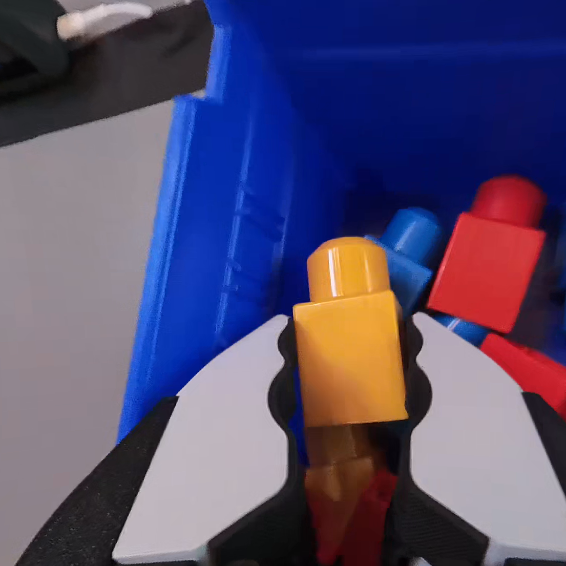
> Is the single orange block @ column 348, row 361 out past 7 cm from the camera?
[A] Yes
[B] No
A
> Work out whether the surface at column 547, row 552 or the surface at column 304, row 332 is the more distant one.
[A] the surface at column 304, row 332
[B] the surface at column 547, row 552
A
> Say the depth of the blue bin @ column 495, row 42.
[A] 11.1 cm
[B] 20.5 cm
A
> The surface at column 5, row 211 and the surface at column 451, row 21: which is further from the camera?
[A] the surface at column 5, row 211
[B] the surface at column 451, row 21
A
